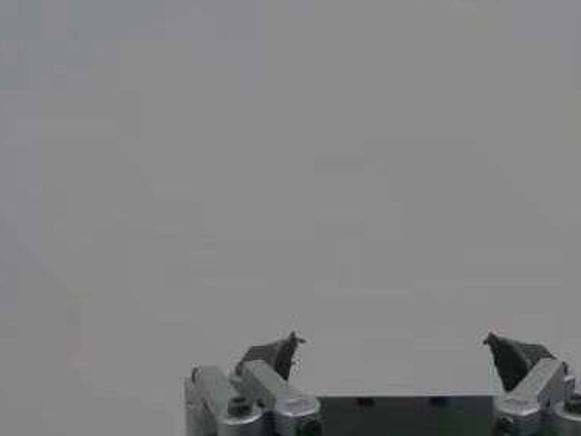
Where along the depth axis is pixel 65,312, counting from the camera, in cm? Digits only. 46.5
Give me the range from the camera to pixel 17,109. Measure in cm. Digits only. 45.6
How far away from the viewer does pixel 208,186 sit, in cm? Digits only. 46.1
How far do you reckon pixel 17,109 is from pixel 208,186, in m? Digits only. 0.164
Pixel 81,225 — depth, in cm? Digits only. 46.2
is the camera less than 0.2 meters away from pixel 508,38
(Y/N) N
